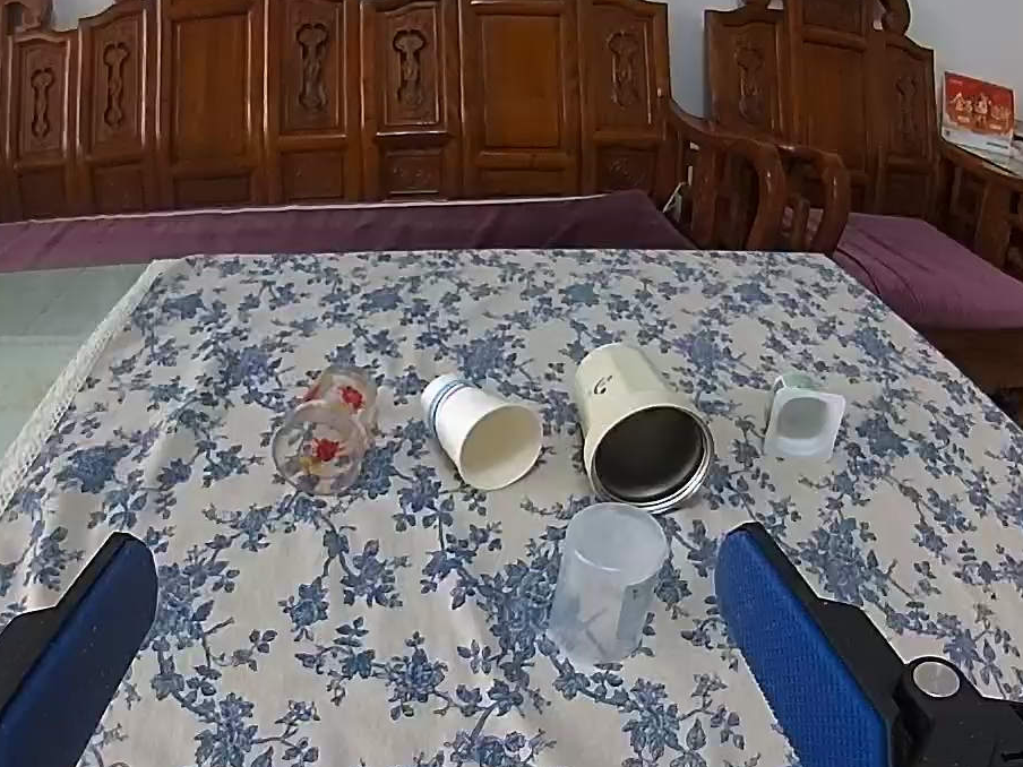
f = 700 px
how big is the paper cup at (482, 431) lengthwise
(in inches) It measures roughly 3.5 inches.
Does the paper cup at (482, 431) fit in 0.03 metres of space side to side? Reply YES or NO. NO.
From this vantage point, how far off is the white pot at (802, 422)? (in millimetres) I'd say 516 millimetres.
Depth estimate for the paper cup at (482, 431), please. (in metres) 0.488 metres, roughly.
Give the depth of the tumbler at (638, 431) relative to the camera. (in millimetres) That's 489 millimetres.
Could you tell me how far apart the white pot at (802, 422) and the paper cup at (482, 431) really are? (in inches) Looks like 10.7 inches.
